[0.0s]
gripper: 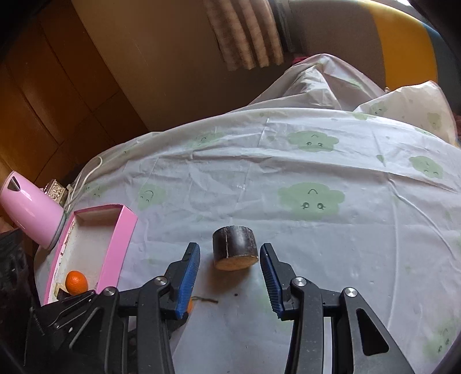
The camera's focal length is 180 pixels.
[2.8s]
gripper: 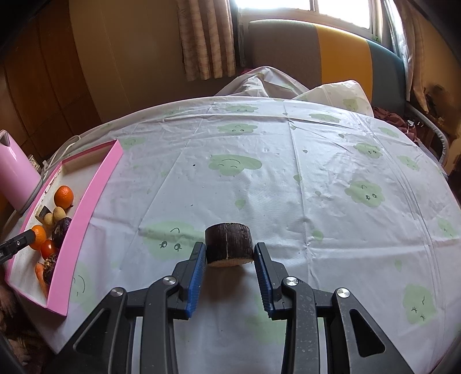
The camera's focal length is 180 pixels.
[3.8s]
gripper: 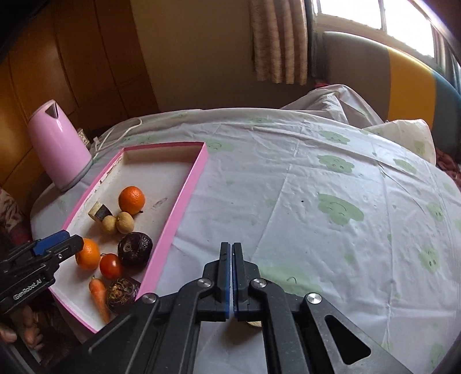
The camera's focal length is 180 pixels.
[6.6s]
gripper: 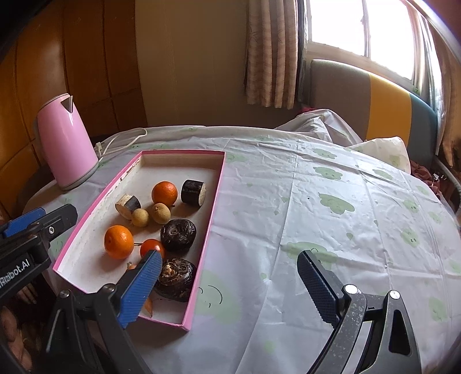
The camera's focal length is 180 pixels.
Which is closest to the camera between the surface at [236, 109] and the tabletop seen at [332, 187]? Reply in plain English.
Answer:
Of the surface at [236, 109] and the tabletop seen at [332, 187], the shallower in depth is the tabletop seen at [332, 187].
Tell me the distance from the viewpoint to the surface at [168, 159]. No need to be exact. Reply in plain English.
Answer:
In this image, the depth of the surface at [168, 159] is roughly 35 centimeters.
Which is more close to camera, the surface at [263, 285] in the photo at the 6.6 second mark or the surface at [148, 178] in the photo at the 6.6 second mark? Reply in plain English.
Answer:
Depth-wise, of the surface at [263, 285] in the photo at the 6.6 second mark and the surface at [148, 178] in the photo at the 6.6 second mark, the nearer is the surface at [263, 285] in the photo at the 6.6 second mark.
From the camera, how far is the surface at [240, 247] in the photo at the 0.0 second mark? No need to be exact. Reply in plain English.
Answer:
The surface at [240, 247] in the photo at the 0.0 second mark is at a depth of 12 centimeters.
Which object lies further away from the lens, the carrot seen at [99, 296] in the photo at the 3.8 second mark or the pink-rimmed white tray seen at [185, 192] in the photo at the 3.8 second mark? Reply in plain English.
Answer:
Between the carrot seen at [99, 296] in the photo at the 3.8 second mark and the pink-rimmed white tray seen at [185, 192] in the photo at the 3.8 second mark, the object deeper in the scene is the pink-rimmed white tray.
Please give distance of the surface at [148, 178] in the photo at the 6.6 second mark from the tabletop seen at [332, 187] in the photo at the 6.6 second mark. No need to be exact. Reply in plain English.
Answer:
The estimated distance from the tabletop seen at [332, 187] in the photo at the 6.6 second mark to the surface at [148, 178] in the photo at the 6.6 second mark is 35 centimeters.
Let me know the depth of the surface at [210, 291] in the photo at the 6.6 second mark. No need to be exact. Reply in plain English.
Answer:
Measured from the camera, the surface at [210, 291] in the photo at the 6.6 second mark is 16 centimeters away.
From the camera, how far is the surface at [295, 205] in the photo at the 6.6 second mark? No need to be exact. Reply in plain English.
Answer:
Measured from the camera, the surface at [295, 205] in the photo at the 6.6 second mark is 26 centimeters away.
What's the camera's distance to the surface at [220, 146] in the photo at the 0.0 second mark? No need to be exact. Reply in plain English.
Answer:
Judging by eye, the surface at [220, 146] in the photo at the 0.0 second mark is 25 centimeters from the camera.
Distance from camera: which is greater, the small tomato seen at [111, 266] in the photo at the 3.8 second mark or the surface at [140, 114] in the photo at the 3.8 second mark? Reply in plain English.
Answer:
Of the small tomato seen at [111, 266] in the photo at the 3.8 second mark and the surface at [140, 114] in the photo at the 3.8 second mark, the one farther from the camera is the surface at [140, 114] in the photo at the 3.8 second mark.
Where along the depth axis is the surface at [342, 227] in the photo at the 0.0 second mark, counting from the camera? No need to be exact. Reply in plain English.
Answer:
The camera sees the surface at [342, 227] in the photo at the 0.0 second mark at a depth of 13 centimeters.
